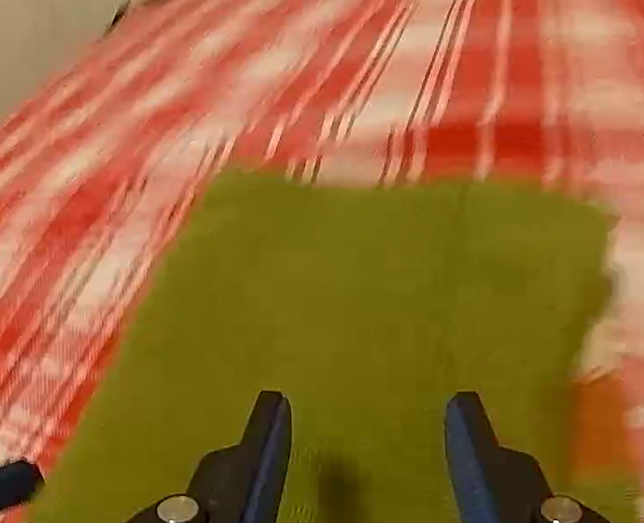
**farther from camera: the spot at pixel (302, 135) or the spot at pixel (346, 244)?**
spot at pixel (302, 135)

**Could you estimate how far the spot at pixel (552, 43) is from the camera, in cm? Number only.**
41.1

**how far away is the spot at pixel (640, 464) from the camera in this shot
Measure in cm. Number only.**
15.3

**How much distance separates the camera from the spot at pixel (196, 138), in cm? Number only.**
46.9

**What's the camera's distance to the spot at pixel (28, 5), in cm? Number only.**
174.5

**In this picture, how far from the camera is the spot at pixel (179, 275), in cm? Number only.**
24.9

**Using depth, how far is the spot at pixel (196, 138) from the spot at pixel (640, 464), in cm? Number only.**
42.6

